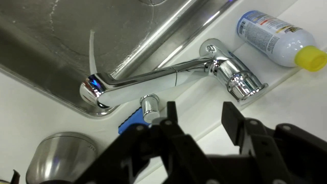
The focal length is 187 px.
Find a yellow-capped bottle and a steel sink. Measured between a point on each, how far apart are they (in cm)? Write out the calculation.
Yellow-capped bottle: pixel (276, 39), depth ≈ 31.4 cm
Steel sink: pixel (117, 28), depth ≈ 52.3 cm
Offset across the image ≈ 33.0 cm
Depth offset = 52.3 − 31.4 = 20.9 cm
Straight-line distance = √(offset across the image² + depth offset²) = √(33.0² + 20.9²) = 39.1 cm
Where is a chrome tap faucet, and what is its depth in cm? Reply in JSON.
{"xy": [166, 79], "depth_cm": 32.3}
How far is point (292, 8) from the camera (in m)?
0.409
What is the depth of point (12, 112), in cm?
47.1
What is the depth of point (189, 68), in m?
0.348
